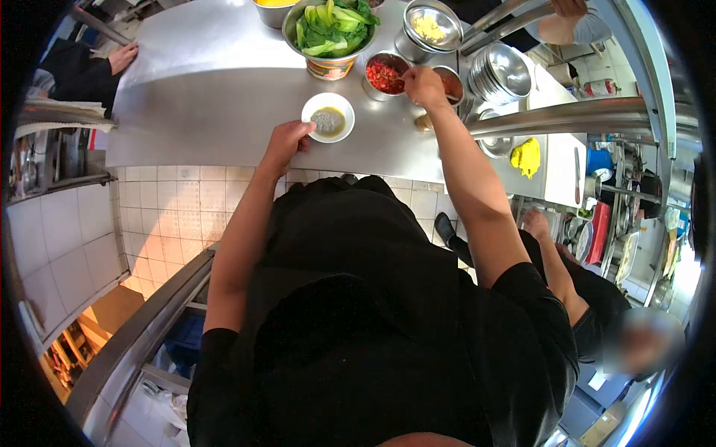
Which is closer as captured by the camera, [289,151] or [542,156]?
[289,151]

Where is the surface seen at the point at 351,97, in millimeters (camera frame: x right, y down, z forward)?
(-19, -315, 579)

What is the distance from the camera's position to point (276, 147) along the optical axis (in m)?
0.403

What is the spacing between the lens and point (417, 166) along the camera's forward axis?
652 mm

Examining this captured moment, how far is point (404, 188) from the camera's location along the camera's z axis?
59.62 inches

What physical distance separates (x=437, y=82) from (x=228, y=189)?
1.323 meters

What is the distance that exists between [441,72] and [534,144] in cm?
45.4

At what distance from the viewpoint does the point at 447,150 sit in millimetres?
383

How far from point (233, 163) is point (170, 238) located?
30.36 inches

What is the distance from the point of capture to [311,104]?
42.6cm

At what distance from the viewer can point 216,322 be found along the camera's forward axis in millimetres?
243

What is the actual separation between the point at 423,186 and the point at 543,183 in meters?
0.858

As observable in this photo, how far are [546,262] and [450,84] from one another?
66.3 centimetres

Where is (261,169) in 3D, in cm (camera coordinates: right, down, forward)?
(-18.1, -7.8, 39.7)

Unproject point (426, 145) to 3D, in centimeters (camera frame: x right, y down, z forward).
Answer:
(19.2, -18.9, 61.7)

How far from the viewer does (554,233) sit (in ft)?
4.789

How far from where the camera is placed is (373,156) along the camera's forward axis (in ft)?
2.218

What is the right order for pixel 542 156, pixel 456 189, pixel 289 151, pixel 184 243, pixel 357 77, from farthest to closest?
pixel 184 243 → pixel 542 156 → pixel 357 77 → pixel 289 151 → pixel 456 189

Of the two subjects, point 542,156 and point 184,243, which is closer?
point 542,156

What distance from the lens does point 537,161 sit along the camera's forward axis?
2.154ft

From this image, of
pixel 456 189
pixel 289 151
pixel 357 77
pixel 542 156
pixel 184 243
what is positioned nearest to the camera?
pixel 456 189

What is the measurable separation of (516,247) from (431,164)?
0.417 meters

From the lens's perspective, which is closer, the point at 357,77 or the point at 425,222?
the point at 357,77
